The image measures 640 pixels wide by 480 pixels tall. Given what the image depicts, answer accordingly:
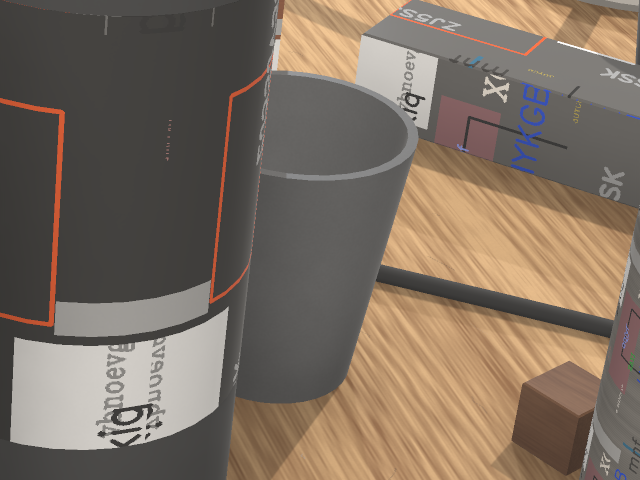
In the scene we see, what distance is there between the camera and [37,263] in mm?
445

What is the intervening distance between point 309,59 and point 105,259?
13.94 inches

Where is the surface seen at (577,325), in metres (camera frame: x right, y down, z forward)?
(0.083, 0.028, 0.622)

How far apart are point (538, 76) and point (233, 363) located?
10.03 inches

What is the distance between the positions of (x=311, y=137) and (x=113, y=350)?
0.146 m

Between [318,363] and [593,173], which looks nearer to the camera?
[318,363]

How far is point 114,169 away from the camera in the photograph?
0.434 metres

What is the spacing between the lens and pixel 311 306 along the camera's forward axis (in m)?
0.549

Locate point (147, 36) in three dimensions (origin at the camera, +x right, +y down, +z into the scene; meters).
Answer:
(-0.038, -0.044, 0.420)

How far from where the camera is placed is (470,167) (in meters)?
0.719

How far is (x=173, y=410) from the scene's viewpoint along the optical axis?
1.566ft

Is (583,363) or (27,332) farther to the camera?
(583,363)

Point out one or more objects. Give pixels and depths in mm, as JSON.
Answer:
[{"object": "cup", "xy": [318, 231], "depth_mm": 532}]

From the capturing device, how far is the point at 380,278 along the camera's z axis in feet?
2.080

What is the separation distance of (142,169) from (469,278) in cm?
23.0

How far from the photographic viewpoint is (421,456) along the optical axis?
554mm

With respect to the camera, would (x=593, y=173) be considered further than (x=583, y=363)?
Yes

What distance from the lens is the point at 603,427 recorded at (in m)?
0.501
